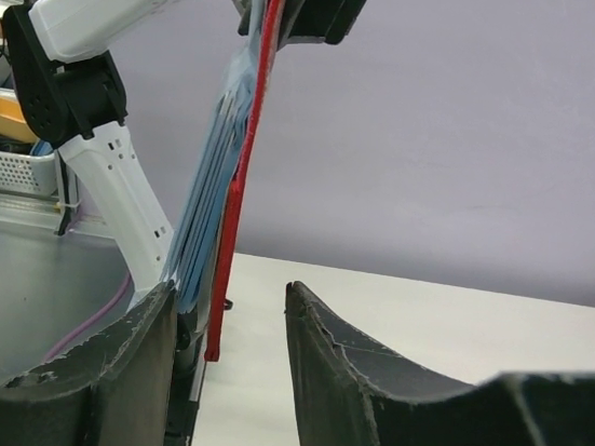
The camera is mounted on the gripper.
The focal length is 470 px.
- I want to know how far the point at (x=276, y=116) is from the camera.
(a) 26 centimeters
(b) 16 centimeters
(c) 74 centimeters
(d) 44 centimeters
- (c)
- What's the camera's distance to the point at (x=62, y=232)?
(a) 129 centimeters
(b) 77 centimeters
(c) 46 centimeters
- (b)
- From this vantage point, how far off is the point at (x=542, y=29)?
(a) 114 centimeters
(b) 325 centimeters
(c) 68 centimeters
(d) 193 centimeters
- (c)
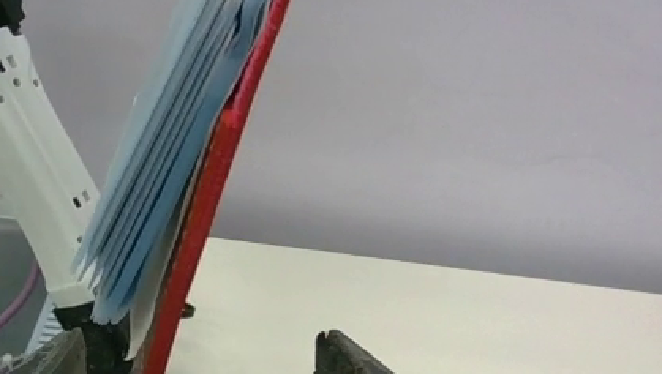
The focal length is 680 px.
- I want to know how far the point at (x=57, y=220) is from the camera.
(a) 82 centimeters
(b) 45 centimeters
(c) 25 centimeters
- (b)
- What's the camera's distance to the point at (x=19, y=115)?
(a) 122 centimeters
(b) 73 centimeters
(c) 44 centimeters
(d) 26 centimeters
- (c)
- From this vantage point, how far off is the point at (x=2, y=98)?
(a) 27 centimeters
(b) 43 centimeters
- (b)
